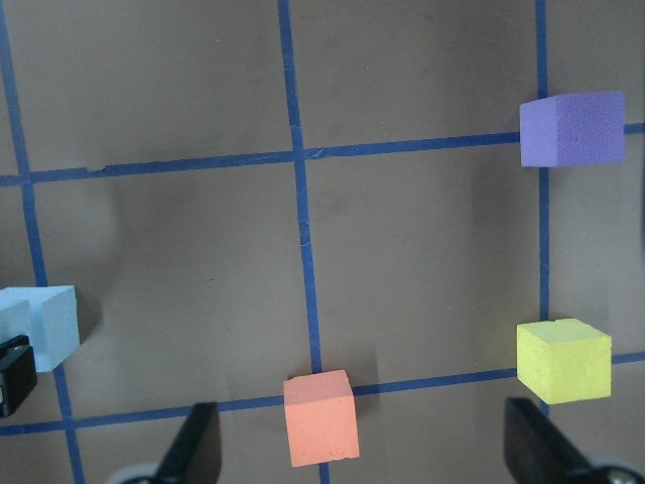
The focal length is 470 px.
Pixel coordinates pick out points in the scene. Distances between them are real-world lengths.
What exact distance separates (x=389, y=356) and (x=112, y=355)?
0.880ft

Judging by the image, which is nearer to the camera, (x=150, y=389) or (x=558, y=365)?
(x=558, y=365)

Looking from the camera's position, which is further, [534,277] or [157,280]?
[534,277]

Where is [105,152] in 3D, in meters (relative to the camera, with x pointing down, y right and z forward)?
(-0.080, -0.195, 0.417)

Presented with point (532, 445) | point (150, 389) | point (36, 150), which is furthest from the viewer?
point (150, 389)

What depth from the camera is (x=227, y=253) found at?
1.443 ft

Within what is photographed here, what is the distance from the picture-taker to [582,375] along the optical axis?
422 mm

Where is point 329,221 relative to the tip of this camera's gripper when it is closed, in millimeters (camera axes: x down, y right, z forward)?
(-77, -8, 283)

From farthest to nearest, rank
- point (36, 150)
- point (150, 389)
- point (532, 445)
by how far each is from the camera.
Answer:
1. point (150, 389)
2. point (36, 150)
3. point (532, 445)

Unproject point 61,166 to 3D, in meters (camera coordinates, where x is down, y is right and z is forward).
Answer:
(-0.067, -0.234, 0.416)

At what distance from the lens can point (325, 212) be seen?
44.2 cm

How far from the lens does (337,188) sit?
1.441 ft

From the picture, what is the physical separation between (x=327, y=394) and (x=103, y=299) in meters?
0.225

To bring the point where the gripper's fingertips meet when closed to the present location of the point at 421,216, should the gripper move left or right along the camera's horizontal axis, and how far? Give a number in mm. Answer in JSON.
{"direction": "right", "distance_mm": 81}

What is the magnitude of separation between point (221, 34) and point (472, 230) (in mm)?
293

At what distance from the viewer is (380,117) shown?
432 millimetres

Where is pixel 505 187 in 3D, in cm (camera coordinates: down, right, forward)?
(-5.3, 17.4, 45.3)

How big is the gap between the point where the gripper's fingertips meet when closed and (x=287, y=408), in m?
0.261

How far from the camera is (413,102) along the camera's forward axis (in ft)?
1.421

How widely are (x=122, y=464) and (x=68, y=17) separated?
41.8 centimetres

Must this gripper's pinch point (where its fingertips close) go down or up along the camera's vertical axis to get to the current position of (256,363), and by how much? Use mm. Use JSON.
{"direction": "down", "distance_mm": 61}

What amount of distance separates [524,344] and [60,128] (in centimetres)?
47.7

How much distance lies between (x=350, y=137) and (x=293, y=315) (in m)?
0.177

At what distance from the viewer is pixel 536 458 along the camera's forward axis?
123 millimetres

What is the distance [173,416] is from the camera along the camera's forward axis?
0.460 meters

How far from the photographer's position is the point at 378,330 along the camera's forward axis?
0.464 metres
